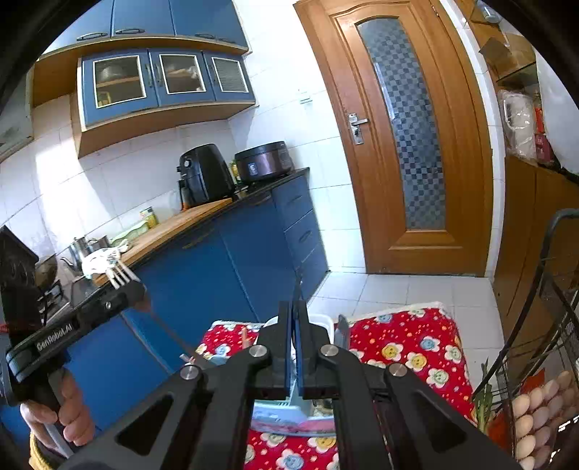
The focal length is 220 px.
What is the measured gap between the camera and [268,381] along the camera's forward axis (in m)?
0.069

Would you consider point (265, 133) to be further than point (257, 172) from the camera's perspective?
Yes

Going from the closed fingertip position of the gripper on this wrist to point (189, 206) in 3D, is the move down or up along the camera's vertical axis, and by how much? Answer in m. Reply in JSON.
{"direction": "up", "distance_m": 0.259}

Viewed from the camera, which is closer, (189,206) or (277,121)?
(189,206)

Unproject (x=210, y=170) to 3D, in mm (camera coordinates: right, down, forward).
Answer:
(-378, -387, 958)

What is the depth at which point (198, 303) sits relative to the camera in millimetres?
740

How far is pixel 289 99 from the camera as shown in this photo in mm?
1148

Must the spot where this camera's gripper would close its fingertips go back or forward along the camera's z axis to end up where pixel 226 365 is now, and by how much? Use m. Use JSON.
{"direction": "back", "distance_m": 0.060}

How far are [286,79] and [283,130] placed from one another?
0.355 metres

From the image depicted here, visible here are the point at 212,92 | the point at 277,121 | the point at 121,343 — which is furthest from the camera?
the point at 277,121

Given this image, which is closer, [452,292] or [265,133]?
[452,292]

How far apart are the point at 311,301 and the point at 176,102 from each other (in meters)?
1.410

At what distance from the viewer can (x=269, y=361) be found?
0.252 feet

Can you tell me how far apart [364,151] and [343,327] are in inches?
45.23

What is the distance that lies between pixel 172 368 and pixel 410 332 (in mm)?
746

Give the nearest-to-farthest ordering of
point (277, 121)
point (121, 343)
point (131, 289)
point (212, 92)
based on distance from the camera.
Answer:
point (131, 289) → point (121, 343) → point (212, 92) → point (277, 121)

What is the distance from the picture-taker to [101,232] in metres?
0.781

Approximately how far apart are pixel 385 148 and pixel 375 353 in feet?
3.517

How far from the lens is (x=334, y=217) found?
1441 mm

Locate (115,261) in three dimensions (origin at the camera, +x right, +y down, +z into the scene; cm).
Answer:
(-50.3, 2.9, 49.5)

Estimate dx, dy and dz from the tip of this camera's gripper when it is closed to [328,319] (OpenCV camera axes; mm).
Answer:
(66, 84, 246)

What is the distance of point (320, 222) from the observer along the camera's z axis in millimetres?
1507

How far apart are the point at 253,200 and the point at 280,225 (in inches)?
9.21

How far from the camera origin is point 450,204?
0.991 metres

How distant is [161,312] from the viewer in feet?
2.013

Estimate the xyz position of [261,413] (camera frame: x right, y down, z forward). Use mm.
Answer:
(-35, 195, 214)

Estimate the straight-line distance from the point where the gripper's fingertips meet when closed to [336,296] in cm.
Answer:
134.7
